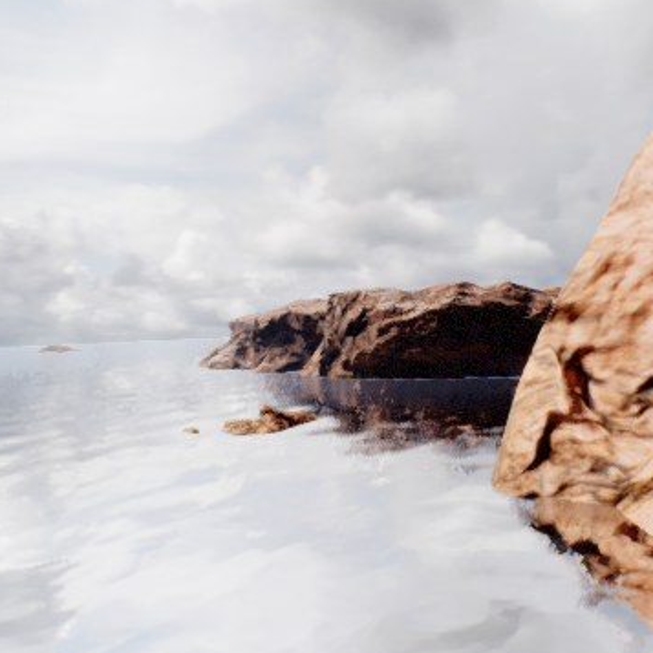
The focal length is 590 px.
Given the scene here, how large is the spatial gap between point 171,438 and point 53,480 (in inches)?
551

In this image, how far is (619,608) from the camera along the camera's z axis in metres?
20.4

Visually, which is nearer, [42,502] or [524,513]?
[524,513]

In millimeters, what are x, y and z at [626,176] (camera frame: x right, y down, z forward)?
(24569, -12201, 45237)

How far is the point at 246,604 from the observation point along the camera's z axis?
75.4 ft

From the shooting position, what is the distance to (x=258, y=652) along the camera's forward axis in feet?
64.6

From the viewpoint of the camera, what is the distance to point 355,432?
179 ft

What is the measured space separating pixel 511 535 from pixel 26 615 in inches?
806

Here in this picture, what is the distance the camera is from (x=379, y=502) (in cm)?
3403

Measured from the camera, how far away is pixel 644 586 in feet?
71.4

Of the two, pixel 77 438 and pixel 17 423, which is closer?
pixel 77 438

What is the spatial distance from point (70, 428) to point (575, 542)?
55031 mm

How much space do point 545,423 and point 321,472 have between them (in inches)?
612

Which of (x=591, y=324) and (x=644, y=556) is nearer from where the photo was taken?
(x=644, y=556)

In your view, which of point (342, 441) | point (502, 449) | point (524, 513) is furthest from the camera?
point (342, 441)

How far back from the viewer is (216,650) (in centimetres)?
2001

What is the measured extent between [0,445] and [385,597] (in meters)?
48.5

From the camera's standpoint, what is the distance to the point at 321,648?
768 inches

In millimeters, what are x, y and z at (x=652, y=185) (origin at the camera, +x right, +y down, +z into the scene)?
(25411, -10919, 42992)

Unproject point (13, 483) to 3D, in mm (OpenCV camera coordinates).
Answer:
(-21639, 10950, 43664)

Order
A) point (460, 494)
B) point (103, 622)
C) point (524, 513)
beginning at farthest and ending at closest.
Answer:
1. point (460, 494)
2. point (524, 513)
3. point (103, 622)

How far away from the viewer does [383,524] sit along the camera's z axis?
99.8ft

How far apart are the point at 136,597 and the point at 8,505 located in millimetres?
18290
